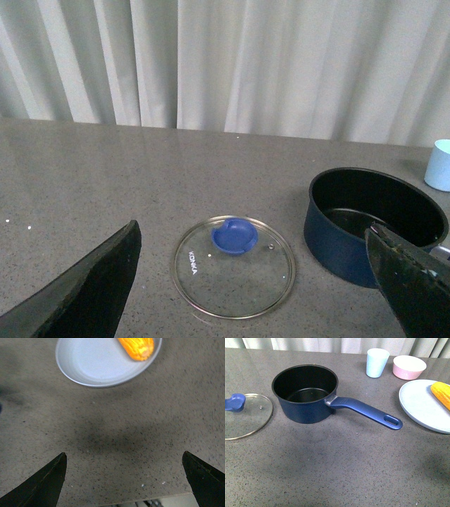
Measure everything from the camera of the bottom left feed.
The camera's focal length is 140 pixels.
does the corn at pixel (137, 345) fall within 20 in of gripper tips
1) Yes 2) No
1
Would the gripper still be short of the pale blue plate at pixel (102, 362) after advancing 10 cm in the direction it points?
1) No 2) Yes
2
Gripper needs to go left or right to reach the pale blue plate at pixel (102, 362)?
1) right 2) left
2
